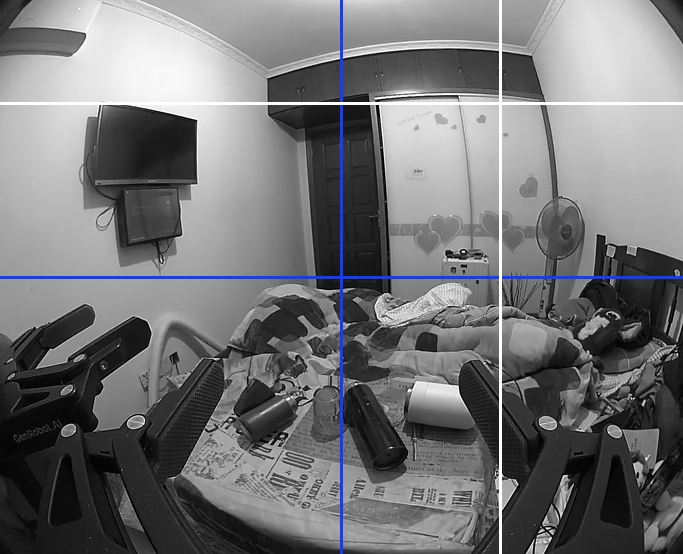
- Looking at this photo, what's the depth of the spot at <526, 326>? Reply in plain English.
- Around 71.4 cm.
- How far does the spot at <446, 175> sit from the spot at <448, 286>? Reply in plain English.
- Roughly 121.9 cm in a straight line.
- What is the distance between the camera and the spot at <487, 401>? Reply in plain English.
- Somewhere near 8.6 cm.
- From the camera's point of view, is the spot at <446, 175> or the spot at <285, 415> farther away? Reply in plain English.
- The spot at <446, 175> is farther.
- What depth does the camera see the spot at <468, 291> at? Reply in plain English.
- Around 125.5 cm.
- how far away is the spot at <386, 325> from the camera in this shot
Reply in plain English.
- Close to 113.8 cm.
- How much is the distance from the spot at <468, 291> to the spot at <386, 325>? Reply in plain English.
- Around 46.3 cm.
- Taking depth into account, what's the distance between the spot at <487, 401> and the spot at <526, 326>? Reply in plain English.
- It's about 81.6 cm.
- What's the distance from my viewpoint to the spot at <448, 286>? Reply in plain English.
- The depth is 125.8 cm.
